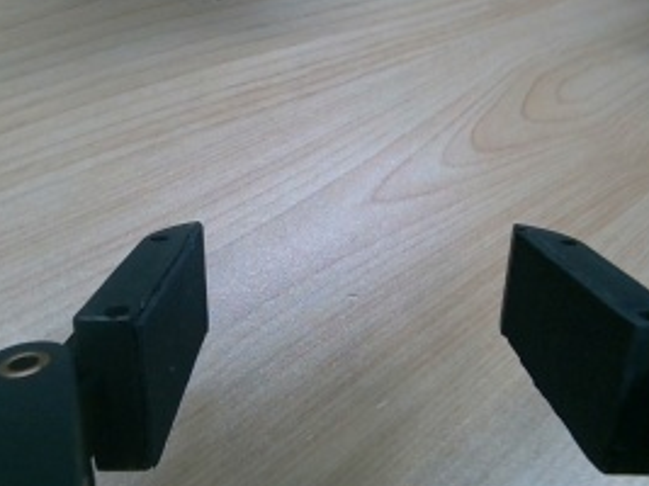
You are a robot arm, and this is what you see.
Pixel [166, 18] has a depth from the camera of 19 centimeters.
Between pixel [645, 86] and pixel [166, 18], the distance is 20 centimeters.
Of pixel [429, 52] and pixel [540, 249], nearest the camera position is pixel [540, 249].
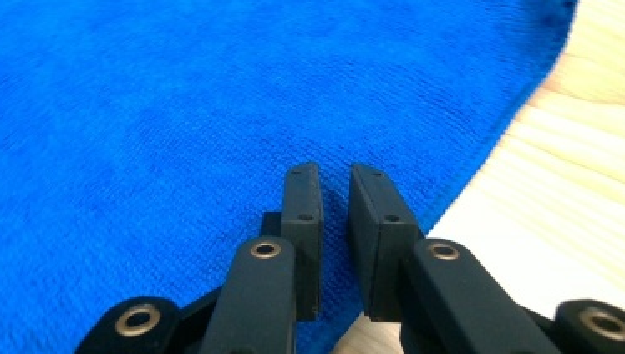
Pixel [415, 197] has a depth from the camera of 10 centimeters.
Between pixel [528, 5] and pixel [10, 326], the distance is 21 centimeters.
Of pixel [528, 5] and pixel [10, 326], nearest the camera position is pixel [10, 326].
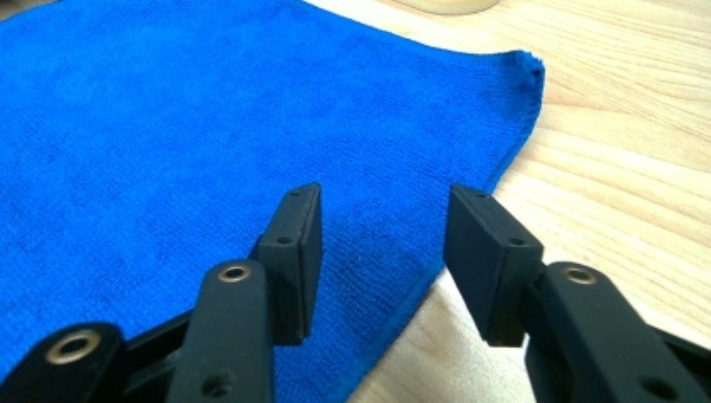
Pixel [233, 232] has a depth from the camera of 13 centimeters.
Between pixel [565, 163] and pixel [584, 291], the distance is 10 centimeters.
Of pixel [686, 251] and pixel [74, 22], nearest the camera position is pixel [686, 251].
